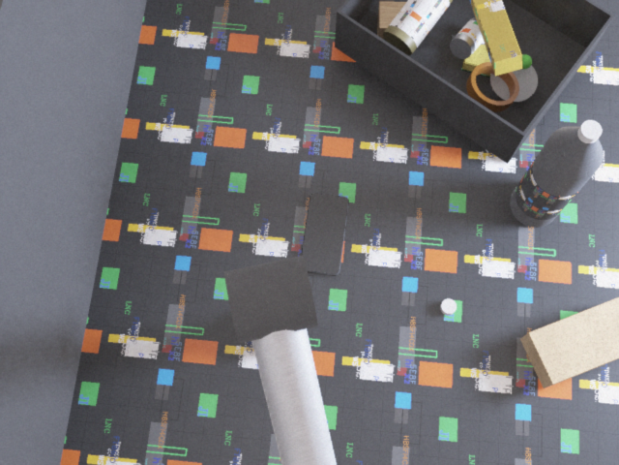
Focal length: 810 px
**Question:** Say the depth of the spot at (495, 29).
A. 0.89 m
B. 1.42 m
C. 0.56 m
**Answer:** B

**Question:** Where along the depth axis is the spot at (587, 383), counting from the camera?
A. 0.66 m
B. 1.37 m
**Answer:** B

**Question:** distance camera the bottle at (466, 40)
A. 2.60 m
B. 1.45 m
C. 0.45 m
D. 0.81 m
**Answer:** B

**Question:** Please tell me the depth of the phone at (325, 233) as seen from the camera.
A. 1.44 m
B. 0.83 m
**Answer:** A

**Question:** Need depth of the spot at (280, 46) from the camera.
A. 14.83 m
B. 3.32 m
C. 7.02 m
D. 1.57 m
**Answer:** D

